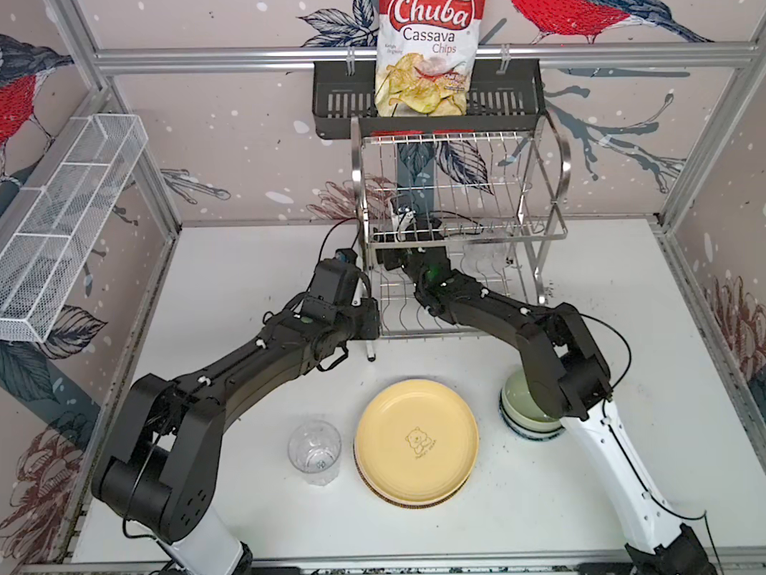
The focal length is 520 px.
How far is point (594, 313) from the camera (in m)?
1.07
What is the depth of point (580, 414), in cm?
66.4
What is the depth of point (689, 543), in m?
0.66
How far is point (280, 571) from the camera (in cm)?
76.5
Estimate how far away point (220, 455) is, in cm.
49.2
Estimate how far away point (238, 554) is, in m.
0.64
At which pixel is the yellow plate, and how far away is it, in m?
(416, 442), 0.862 m
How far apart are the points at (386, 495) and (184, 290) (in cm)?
62.3
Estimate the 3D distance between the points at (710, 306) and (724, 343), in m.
0.09
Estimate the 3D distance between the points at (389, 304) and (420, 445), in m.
0.28
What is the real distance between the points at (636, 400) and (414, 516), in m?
0.46
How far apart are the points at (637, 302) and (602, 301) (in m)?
0.07
